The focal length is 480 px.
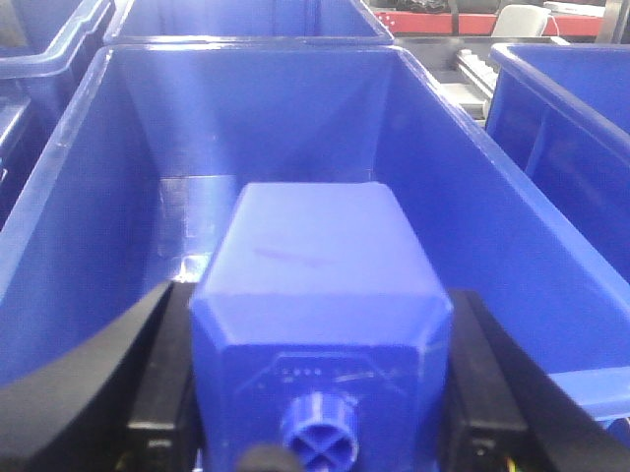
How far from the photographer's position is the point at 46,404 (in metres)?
0.067

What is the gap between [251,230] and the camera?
108 millimetres

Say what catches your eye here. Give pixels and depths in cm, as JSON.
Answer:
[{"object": "blue bin", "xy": [70, 216], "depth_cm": 35.7}]

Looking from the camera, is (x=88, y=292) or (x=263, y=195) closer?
(x=263, y=195)

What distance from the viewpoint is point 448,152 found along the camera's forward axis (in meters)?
0.455

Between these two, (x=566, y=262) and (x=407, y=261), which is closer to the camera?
(x=407, y=261)

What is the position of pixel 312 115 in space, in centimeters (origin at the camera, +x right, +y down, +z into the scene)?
(1.2, -12.6, 61.3)

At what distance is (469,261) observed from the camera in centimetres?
41.8

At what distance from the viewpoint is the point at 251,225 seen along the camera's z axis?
4.33 inches

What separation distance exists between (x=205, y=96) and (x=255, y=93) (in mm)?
60

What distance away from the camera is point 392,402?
0.078m

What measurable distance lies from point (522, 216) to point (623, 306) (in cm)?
9.7

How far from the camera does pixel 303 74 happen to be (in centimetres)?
58.4

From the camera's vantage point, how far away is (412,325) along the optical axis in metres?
0.078

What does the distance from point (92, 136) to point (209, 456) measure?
0.399m

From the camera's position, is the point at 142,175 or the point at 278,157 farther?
the point at 278,157

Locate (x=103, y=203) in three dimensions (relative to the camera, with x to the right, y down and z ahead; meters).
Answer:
(-0.181, -0.011, 0.442)
